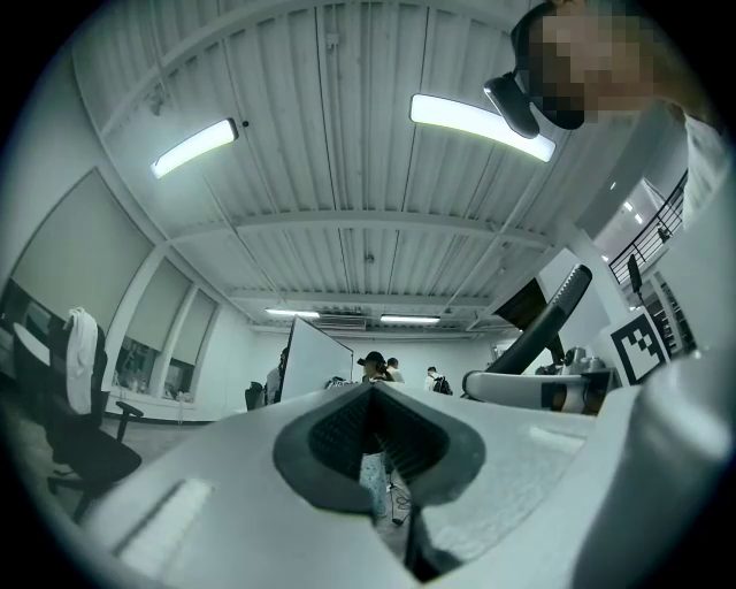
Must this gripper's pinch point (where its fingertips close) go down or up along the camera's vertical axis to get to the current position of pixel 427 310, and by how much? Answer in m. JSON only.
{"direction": "down", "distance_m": 0.280}

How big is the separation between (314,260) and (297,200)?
3.159ft

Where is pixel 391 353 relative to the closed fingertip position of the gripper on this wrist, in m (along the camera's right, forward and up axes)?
(0.507, 3.909, -1.370)

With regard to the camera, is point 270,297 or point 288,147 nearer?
point 288,147

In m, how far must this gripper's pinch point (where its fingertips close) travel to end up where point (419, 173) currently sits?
1.78

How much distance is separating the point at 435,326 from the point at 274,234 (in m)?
3.92

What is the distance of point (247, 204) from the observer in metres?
1.60

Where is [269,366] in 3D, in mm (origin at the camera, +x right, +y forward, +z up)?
(-2472, 3748, -1773)

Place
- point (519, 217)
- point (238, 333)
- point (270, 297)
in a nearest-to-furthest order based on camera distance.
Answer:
point (519, 217) → point (270, 297) → point (238, 333)

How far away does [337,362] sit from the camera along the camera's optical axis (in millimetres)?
1732

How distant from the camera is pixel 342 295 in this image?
315.3 centimetres

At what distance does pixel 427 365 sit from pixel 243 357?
4.54 m

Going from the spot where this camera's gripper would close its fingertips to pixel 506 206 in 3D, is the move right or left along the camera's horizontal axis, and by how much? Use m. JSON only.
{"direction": "right", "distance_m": 1.521}

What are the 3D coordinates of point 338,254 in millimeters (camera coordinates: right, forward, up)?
(-435, 2343, 552)

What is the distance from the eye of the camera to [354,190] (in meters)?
1.55

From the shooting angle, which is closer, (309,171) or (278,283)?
(309,171)

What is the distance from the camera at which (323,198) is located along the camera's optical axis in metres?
1.62

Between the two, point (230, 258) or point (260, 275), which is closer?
point (230, 258)

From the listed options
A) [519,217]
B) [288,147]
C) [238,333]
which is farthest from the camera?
[238,333]

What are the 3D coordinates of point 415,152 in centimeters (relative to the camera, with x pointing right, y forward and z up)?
(38.6, 120.3, 120.8)

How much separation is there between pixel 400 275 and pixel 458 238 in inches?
40.29

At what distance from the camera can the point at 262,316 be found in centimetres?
405.7

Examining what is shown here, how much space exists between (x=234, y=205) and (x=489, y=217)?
9.789ft

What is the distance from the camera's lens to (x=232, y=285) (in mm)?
3075

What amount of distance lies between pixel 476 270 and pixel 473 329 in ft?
7.05

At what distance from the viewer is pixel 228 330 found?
324.0 cm

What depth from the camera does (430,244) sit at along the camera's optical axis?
2.12 meters
